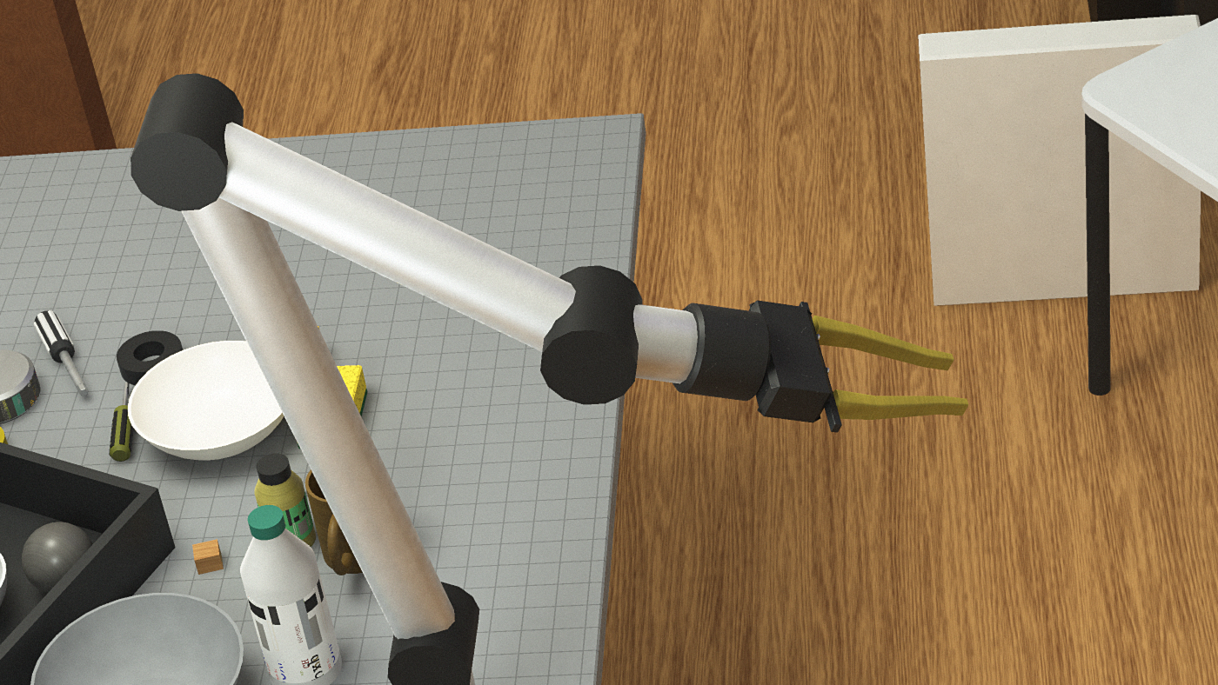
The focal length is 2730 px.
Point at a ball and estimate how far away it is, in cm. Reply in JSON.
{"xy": [52, 553], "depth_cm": 248.2}
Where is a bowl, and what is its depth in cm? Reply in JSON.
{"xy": [205, 402], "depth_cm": 271.8}
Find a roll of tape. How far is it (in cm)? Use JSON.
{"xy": [145, 349], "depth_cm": 279.1}
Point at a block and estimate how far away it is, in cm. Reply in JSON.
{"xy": [207, 556], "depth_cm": 251.9}
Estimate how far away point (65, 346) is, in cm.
279.2
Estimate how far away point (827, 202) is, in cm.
389.7
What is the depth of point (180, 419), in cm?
270.2
